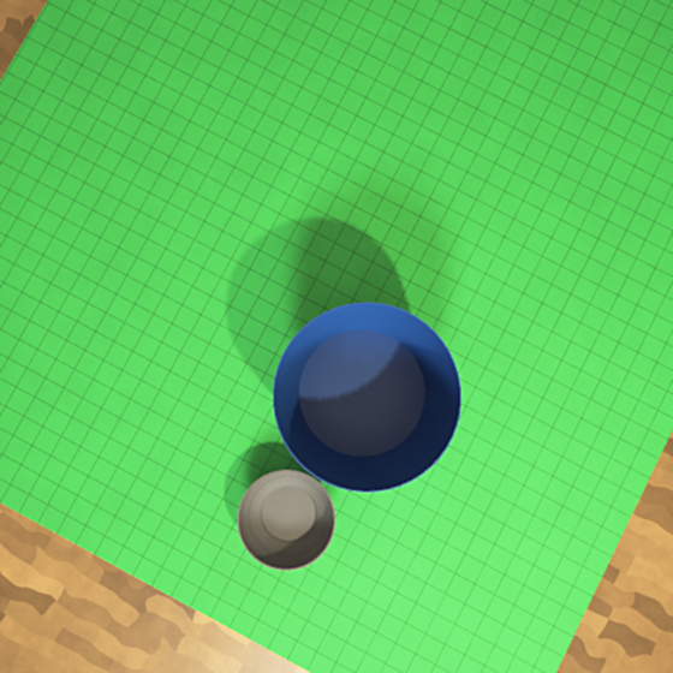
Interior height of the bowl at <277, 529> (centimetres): 2.5
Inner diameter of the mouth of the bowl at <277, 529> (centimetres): 8.8
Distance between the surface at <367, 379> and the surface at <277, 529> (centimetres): 16.9
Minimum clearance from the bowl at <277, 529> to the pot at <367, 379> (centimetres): 2.1
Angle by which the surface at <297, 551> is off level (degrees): 44
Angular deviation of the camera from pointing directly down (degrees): 4
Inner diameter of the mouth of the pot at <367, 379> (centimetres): 15.2
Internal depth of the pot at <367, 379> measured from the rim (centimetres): 9.1
